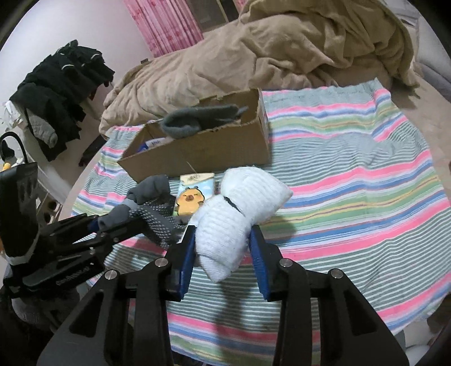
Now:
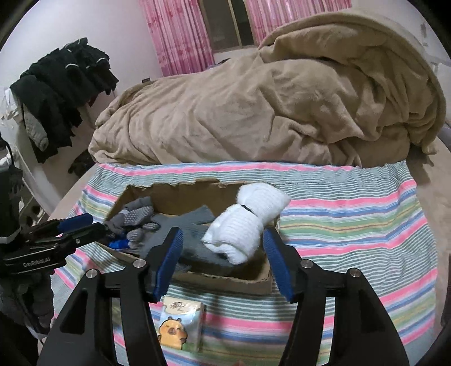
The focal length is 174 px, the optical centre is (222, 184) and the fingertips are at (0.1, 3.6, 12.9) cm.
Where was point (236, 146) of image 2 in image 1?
[230, 84]
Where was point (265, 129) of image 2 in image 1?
[250, 67]
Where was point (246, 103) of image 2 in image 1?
[233, 52]
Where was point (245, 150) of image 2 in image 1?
[237, 86]
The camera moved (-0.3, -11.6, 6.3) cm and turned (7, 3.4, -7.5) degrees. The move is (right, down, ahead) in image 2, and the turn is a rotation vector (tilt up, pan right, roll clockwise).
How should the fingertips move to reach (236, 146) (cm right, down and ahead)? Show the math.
Same point in image 1: (230, 84)
Lens distortion: too large to triangulate
Depth ≈ 33.3 cm
Right of the camera ≈ 2.6 cm
Down from the camera ≈ -7.5 cm
From the fingertips = (right, down, depth) − fingertips = (2.6, -7.5, 33.3) − (0.1, 3.6, 12.9) = (2.5, -11.1, 20.4) cm
If I closed now, would that point be between the fingertips? no
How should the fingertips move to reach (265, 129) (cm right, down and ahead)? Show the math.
Same point in image 1: (250, 67)
Lens distortion: too large to triangulate
Depth ≈ 29.8 cm
Right of the camera ≈ 7.7 cm
Down from the camera ≈ -10.1 cm
From the fingertips = (right, down, depth) − fingertips = (7.7, -10.1, 29.8) − (0.1, 3.6, 12.9) = (7.6, -13.7, 16.9) cm
If I closed now, would that point be between the fingertips? no
